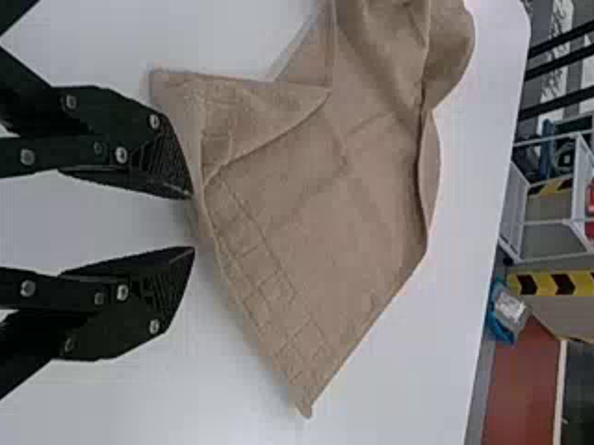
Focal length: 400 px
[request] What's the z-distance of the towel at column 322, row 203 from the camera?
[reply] 407 mm
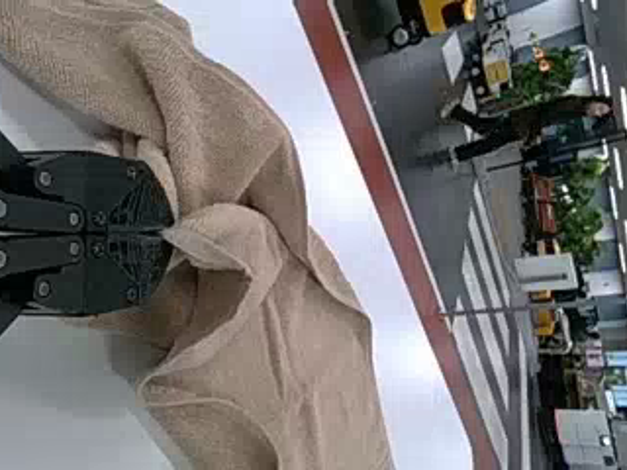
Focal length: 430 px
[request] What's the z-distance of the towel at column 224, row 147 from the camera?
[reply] 323 mm
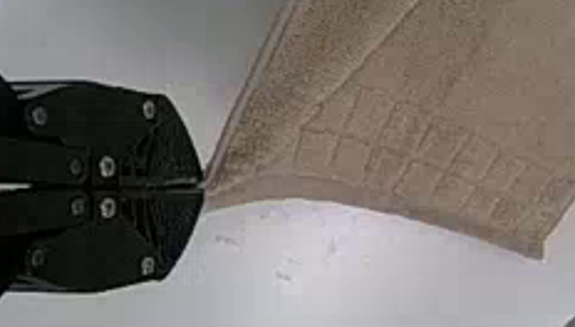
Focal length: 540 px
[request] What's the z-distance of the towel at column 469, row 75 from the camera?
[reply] 312 mm
